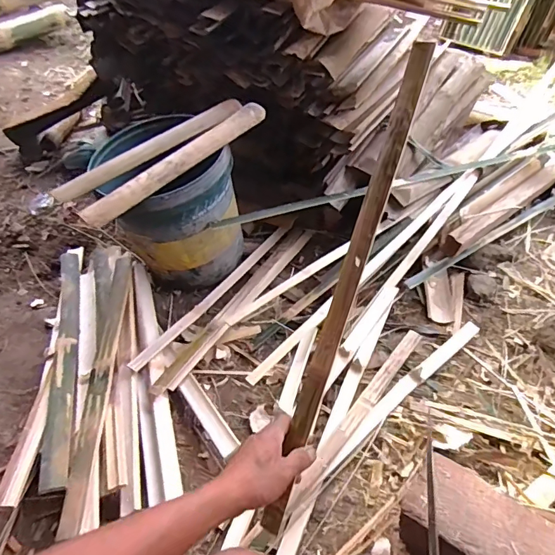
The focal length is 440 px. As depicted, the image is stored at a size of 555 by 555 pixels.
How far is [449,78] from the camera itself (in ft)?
4.32

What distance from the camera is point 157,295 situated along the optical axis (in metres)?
1.10

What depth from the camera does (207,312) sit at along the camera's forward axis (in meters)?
1.07

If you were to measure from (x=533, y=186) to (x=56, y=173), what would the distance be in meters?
1.55

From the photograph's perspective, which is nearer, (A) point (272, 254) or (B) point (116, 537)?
(B) point (116, 537)

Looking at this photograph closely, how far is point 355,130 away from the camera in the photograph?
1.11 meters

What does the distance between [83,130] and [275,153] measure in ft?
2.83

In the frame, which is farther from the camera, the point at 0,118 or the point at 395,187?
the point at 0,118

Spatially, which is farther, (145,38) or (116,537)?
(145,38)

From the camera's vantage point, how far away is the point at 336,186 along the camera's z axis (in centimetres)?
113.7

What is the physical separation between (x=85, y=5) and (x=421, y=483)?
140.6cm

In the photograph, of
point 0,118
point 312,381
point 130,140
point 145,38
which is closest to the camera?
point 312,381

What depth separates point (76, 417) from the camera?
2.642 ft

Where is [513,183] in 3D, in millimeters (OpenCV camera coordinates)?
(676, -269, 1261)

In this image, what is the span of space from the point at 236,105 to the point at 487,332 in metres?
0.79

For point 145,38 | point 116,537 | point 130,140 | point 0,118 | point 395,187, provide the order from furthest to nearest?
point 0,118
point 145,38
point 395,187
point 130,140
point 116,537

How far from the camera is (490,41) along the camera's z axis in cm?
235.9

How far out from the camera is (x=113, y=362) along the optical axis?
0.88 meters

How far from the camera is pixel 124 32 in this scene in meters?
1.24

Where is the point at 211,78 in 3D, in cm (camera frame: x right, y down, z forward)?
(-17.9, -54.2, 120.3)

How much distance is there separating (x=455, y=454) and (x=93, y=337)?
2.460ft

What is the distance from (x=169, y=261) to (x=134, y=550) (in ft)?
2.42

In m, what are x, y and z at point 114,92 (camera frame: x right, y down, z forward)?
(-0.556, -0.632, 1.506)
